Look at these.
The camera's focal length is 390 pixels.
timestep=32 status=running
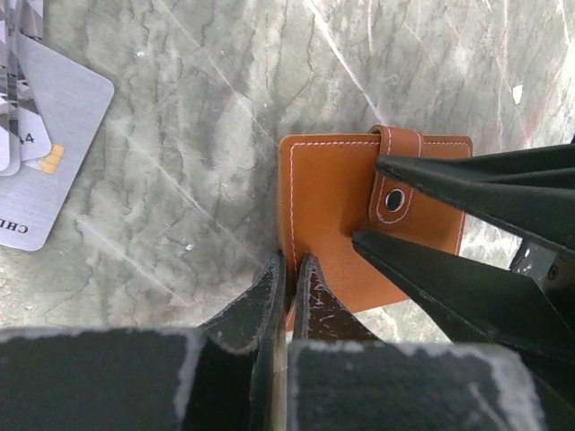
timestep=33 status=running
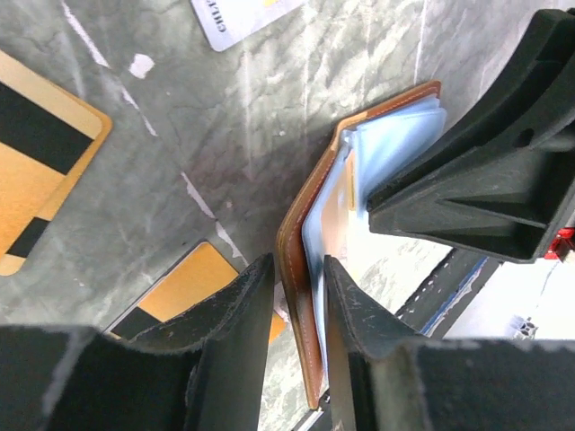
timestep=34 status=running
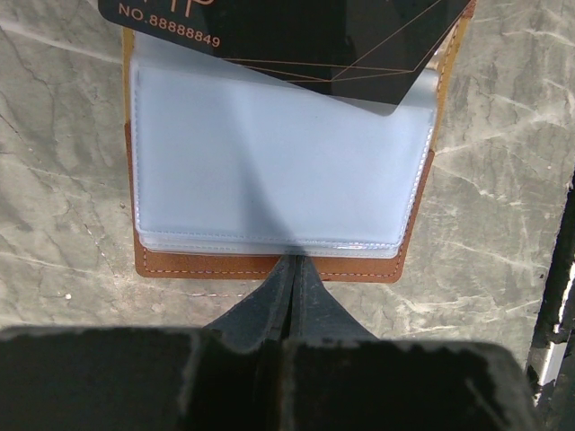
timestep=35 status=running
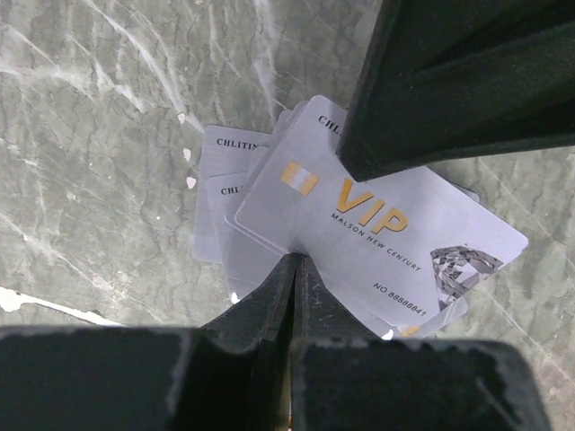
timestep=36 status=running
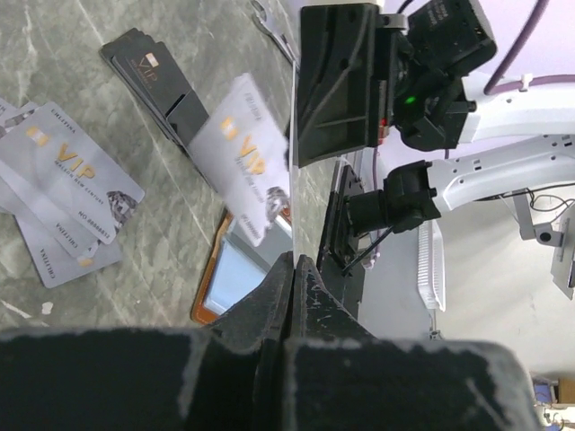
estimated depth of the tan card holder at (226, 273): 34.9 cm.
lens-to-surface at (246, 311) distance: 9.0 cm.
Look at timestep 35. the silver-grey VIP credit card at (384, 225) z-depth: 14.4 cm.
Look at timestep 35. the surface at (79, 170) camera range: 15.2 cm.
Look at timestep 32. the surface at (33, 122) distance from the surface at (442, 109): 15.8 cm.
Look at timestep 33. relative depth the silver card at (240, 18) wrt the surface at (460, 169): -3.9 cm.
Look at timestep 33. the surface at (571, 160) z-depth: 14.8 cm.
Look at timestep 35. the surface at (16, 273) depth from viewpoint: 16.3 cm.
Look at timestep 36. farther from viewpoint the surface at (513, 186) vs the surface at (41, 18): The surface at (513, 186).
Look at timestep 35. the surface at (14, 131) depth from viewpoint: 14.9 cm.
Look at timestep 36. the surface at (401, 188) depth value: 54.8 cm.
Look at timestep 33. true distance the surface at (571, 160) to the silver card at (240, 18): 13.8 cm.
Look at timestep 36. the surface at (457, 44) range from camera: 31.3 cm.
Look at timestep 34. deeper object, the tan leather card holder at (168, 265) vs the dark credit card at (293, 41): The tan leather card holder.
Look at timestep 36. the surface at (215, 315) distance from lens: 33.2 cm.
